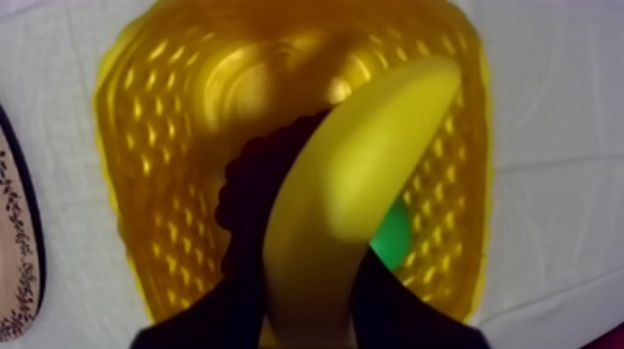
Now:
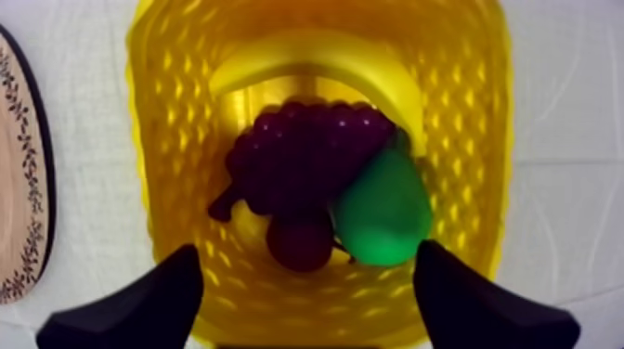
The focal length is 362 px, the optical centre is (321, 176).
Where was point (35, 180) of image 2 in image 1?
[21, 223]
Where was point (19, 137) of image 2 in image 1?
[0, 182]
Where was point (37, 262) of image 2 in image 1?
[33, 301]
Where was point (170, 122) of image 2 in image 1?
[146, 172]
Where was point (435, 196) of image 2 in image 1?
[418, 216]
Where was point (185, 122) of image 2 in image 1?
[162, 168]
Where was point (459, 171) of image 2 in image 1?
[441, 195]
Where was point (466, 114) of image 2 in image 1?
[446, 139]
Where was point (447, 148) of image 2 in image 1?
[428, 171]
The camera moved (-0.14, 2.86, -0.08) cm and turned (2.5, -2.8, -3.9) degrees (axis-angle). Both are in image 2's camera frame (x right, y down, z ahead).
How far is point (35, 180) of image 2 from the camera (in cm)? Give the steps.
In image 1: (21, 223)
Lens distortion: too large to triangulate
Depth ≈ 23.1 cm
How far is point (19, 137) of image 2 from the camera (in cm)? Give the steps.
In image 1: (0, 182)
Lens distortion: too large to triangulate
Depth ≈ 22.3 cm
